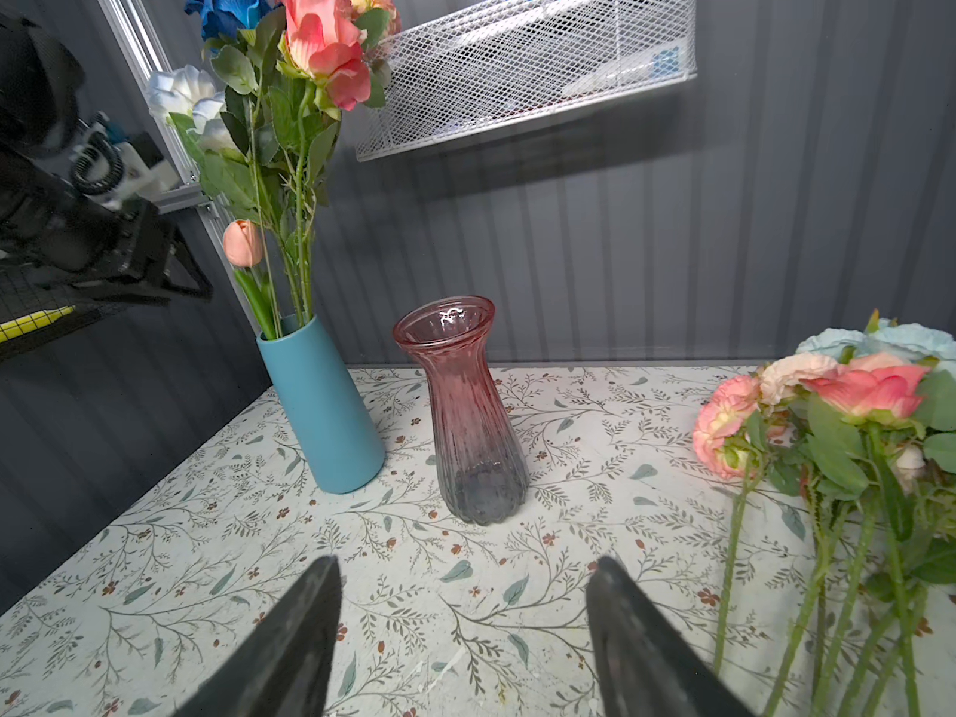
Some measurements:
Does the blue vase have to be shifted right or left in the frame to come in line with the gripper?
right
If I jog the gripper right, will it be heading away from the pink rose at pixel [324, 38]?
Yes
With respect to the camera, is the pink rose moved farther or closer when it's brought to the blue vase?
farther
